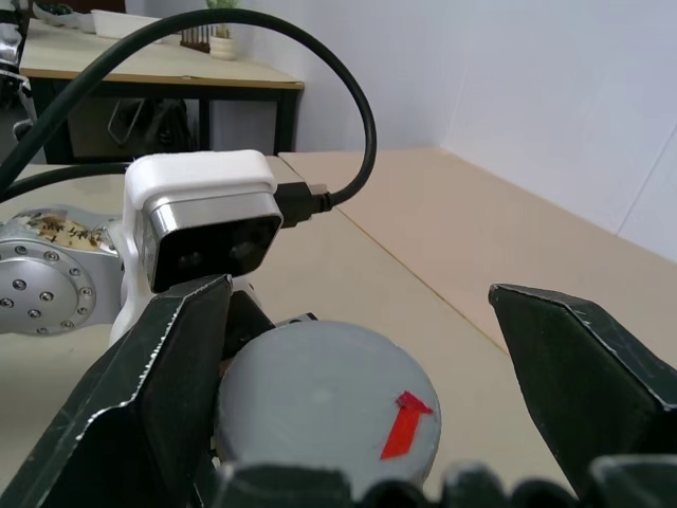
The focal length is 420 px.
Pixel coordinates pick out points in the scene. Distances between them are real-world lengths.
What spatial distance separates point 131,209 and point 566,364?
0.126m

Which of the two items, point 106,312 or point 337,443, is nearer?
point 337,443

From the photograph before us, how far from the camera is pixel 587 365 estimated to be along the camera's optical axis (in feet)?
0.223

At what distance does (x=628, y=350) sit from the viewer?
64mm

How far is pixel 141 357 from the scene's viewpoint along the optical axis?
0.062 metres

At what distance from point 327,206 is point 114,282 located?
0.352ft

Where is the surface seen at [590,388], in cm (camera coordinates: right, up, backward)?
(4.2, -2.2, -6.7)

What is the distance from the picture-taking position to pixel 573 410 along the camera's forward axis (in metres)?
0.071

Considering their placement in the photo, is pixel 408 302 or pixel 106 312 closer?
pixel 106 312

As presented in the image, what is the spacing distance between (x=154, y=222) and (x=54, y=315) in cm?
10.9

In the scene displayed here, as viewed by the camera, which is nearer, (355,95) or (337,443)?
(337,443)

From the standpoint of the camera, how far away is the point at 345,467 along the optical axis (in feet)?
0.234

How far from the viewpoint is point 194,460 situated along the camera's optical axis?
72mm

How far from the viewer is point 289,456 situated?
0.237ft

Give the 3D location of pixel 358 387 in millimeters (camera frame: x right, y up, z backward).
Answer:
(5, -28, -86)

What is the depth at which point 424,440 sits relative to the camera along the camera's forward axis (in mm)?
78

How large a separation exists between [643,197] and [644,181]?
0.024 metres
